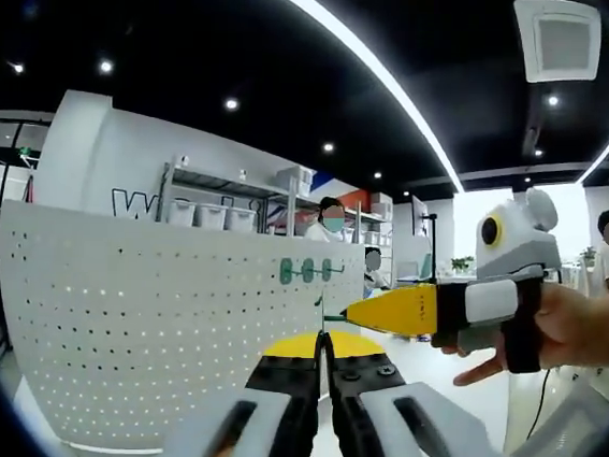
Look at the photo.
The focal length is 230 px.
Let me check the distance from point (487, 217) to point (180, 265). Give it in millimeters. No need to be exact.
332 millimetres
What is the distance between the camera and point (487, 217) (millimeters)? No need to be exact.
140 millimetres
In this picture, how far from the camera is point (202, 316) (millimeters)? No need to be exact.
271 millimetres
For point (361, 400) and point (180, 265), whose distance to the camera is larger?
point (180, 265)
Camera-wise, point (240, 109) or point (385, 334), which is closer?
point (385, 334)
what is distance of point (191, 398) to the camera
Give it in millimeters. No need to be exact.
234 millimetres
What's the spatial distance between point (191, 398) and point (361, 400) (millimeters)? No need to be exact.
331 millimetres
